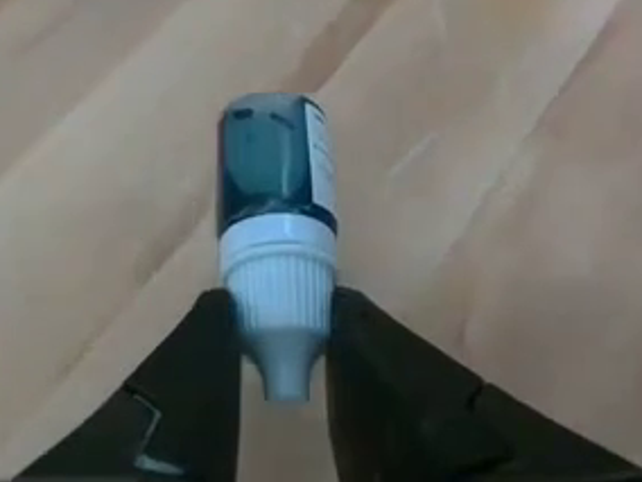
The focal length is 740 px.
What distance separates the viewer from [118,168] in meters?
0.16

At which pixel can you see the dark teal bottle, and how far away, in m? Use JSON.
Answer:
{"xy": [274, 164], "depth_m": 0.108}

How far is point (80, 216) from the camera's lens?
0.15m

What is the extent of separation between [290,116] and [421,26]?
7.4cm

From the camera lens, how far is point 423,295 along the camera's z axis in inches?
5.40

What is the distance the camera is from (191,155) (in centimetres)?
15.7

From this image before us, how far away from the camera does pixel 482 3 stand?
176mm

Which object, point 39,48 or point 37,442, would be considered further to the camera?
point 39,48

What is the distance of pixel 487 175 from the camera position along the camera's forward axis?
15.0 centimetres

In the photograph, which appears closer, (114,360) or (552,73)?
(114,360)

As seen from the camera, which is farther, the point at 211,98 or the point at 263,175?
the point at 211,98

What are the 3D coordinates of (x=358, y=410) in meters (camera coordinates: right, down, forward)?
(0.004, 0.019, 0.085)

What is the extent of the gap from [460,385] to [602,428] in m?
0.06

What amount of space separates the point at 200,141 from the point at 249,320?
7.0 centimetres

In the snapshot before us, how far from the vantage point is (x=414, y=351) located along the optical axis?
86 millimetres

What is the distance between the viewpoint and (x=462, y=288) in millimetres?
138

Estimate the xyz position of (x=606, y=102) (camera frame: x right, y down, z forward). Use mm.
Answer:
(58, -29, 158)

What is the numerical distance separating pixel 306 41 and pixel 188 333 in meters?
0.10
